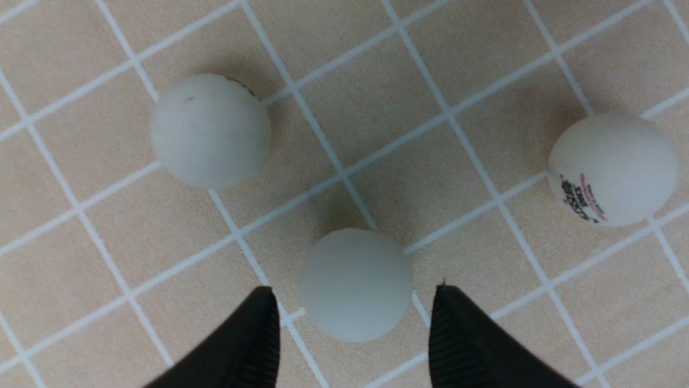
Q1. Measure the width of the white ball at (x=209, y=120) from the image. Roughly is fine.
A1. 0.04m

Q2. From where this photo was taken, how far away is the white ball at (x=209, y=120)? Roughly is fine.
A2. 0.15m

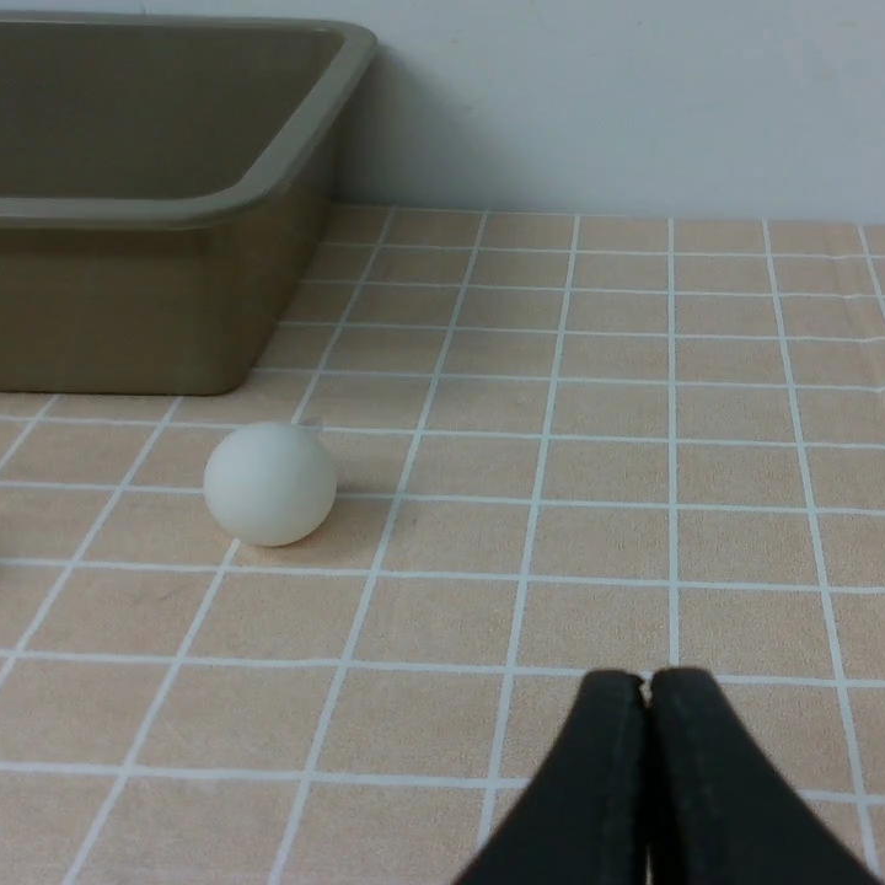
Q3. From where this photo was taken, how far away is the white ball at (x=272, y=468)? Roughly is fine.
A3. 0.34m

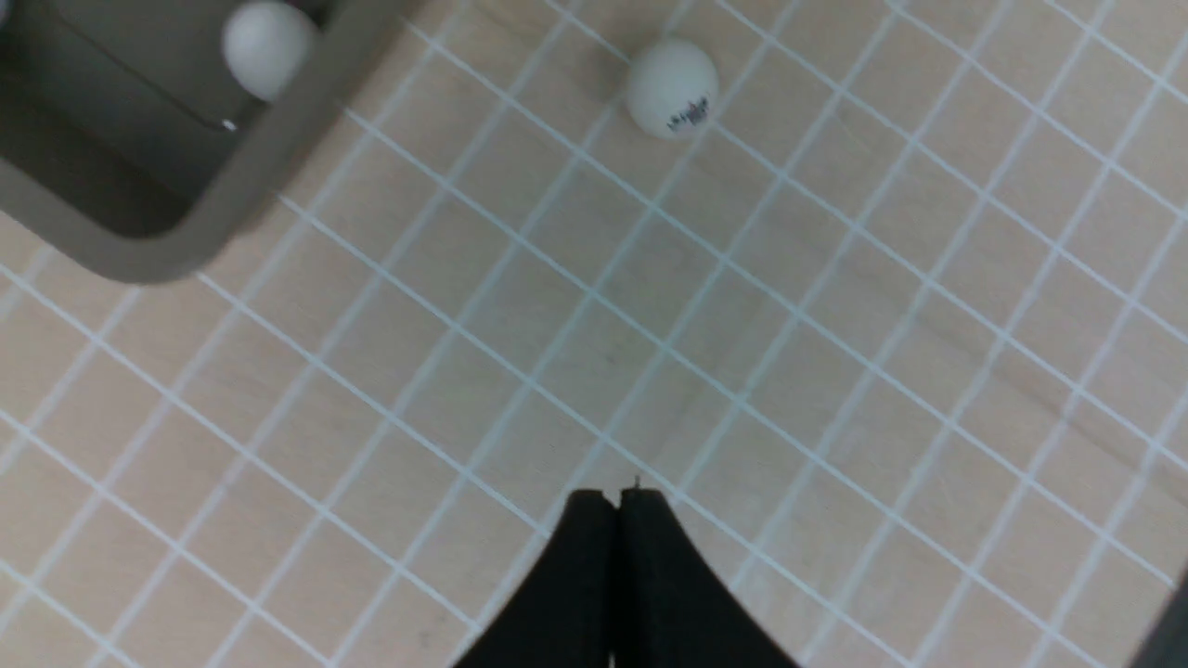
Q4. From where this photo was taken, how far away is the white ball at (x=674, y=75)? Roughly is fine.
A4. 0.34m

